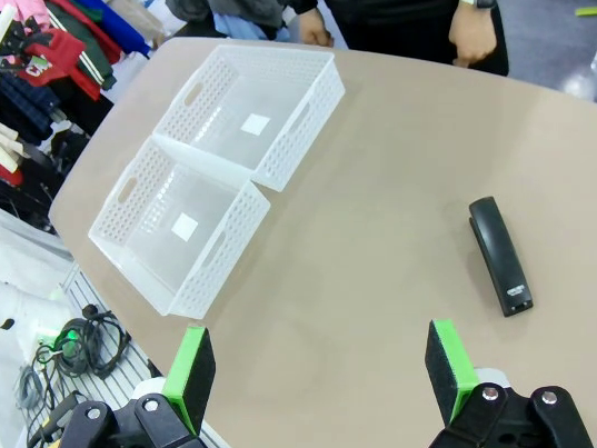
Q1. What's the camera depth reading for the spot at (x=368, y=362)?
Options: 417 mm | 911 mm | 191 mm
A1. 417 mm

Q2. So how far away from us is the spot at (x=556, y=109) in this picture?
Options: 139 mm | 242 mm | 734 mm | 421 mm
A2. 421 mm

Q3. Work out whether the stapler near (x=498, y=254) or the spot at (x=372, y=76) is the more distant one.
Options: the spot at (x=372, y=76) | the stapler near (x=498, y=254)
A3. the spot at (x=372, y=76)

